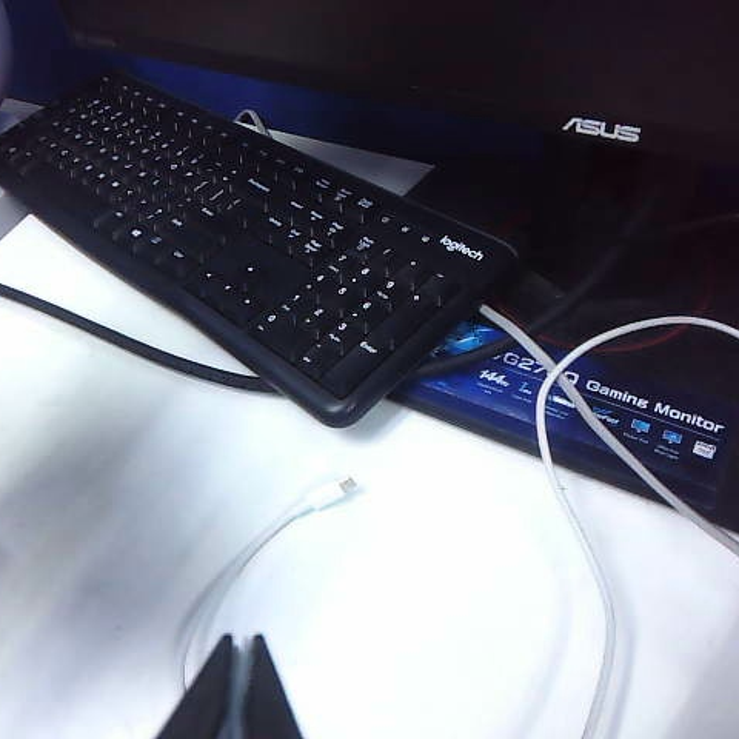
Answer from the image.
1. Would the gripper still be short of the black keyboard at (x=253, y=231) after advancing 30 inches in the direction it points?
nope
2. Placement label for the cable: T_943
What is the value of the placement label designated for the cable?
T_943
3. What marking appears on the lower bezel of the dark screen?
The lower bezel bears the word "ASUS" in light-coloured capital letters.
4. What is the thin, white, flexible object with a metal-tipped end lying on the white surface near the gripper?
A white cable with a connector
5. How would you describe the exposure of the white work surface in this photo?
The white surface is brightly lit and appears overexposed in places.
